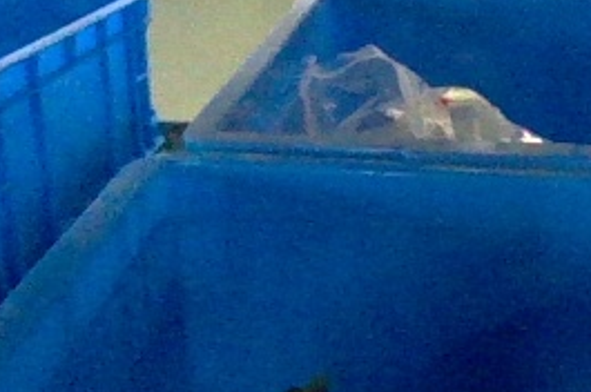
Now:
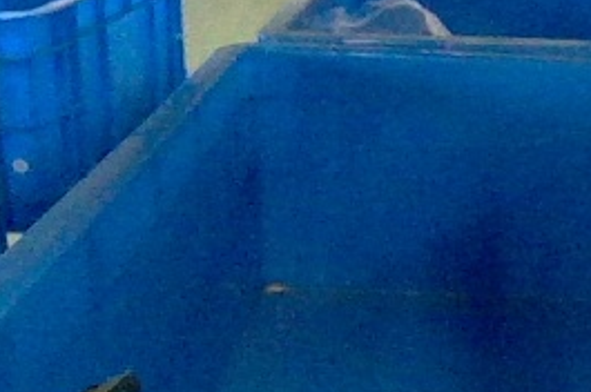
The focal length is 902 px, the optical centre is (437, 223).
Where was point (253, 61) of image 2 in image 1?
[169, 178]
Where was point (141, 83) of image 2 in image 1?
[92, 142]
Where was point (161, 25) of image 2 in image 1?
[118, 71]
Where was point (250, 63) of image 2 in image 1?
[167, 180]
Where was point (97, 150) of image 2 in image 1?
[30, 230]
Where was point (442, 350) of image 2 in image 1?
out of view
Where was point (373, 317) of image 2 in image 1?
out of view
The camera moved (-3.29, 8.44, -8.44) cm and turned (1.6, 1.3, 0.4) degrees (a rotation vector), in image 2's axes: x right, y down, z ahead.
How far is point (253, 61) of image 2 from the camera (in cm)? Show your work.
Same point in image 1: (169, 178)
Lens distortion: small
Without the rotation = (169, 178) rotated by (-1.6, -1.3, -0.4) degrees = (147, 205)
Disparity in y = 205 − 61 = 144 px
Pixels from centre = 205 − 223 = -18 px
Depth = (focal length × move down − pixels from centre × move ahead) / disparity = (902 × 8.44 − (-18) × (-8.44)) / 144 = (7612.88 − 151.92) / 144 = 7460.96 / 144 = 51.8 cm
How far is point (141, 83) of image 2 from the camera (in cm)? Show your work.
Same point in image 1: (92, 142)
Lens distortion: small
Without the rotation = (92, 142) rotated by (-1.6, -1.3, -0.4) degrees = (69, 169)
Disparity in y = 169 − 83 = 86 px
Pixels from centre = 169 − 223 = -54 px
Depth = (focal length × move down − pixels from centre × move ahead) / disparity = (902 × 8.44 − (-54) × (-8.44)) / 86 = (7612.88 − 455.76) / 86 = 7157.12 / 86 = 83.2 cm
